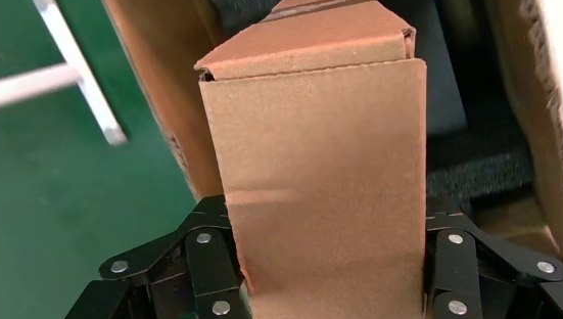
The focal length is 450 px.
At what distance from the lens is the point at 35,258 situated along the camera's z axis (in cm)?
175.4

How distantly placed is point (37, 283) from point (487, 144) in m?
1.90

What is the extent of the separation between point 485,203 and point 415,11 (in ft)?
0.81

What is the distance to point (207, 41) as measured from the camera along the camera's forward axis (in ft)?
1.63

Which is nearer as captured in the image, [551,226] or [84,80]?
[551,226]

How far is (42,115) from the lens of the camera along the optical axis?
142.5 centimetres

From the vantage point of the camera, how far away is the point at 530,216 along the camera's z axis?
48.6cm

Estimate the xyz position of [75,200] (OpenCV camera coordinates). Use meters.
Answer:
(-0.717, 0.144, 1.550)

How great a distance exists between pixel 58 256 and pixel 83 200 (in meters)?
0.34

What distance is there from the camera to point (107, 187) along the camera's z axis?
1.48 metres

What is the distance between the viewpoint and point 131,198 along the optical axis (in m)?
1.48

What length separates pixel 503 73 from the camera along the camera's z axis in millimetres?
522

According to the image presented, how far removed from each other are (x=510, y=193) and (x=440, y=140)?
105 millimetres

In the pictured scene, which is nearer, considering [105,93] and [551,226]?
[551,226]

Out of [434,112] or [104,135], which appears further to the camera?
[104,135]

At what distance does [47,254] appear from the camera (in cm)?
172.1

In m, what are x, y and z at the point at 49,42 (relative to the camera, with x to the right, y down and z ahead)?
(-0.543, -0.274, 1.053)
